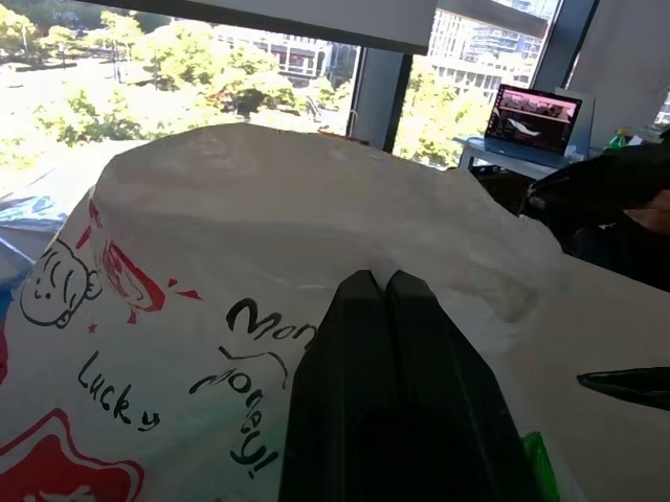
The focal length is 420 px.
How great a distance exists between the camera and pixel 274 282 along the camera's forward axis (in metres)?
0.108

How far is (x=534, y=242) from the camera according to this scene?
13.3 cm

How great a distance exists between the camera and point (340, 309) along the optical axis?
0.255ft

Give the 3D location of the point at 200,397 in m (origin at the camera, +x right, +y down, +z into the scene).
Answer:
(-0.035, 0.037, 0.105)

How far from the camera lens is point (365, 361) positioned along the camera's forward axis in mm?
66

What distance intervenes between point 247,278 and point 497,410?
0.069m

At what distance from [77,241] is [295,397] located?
0.380 ft

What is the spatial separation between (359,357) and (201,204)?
7.0 centimetres

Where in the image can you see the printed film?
[200, 240]

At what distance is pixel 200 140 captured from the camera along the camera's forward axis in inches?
4.94

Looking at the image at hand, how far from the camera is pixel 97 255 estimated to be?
131 millimetres

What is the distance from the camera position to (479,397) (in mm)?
62

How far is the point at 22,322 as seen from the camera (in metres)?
0.144

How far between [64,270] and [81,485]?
6.9 cm

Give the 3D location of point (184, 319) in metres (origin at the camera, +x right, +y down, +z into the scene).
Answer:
(-0.041, 0.018, 0.110)
